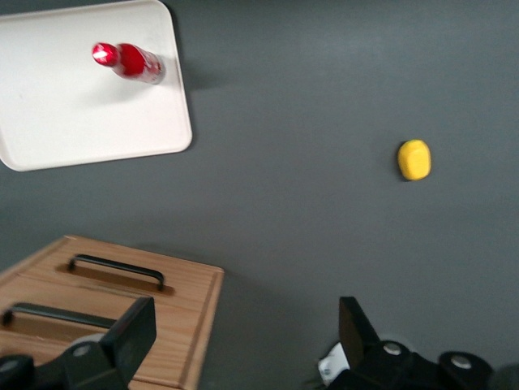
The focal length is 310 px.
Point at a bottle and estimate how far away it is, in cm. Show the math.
Location: (132, 62)
Edges: (121, 77), (135, 46)
Apparent span = sqrt((135 - 121)^2 + (77 - 46)^2) = 34 px
Real span ≈ 4.8 cm
Depth = focal length * real span / apparent span = 310 * 4.8 / 34 = 43.8 cm
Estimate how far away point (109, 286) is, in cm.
52.0
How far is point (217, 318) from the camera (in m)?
0.72
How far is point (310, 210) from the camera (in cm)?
65.0
